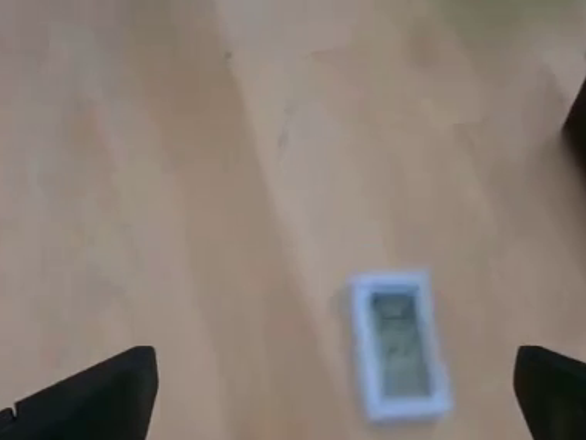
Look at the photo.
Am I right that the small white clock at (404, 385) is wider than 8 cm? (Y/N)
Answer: N
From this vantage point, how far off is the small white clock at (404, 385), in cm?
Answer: Approx. 20.7 cm
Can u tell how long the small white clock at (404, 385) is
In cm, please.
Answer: Approx. 6.3 cm
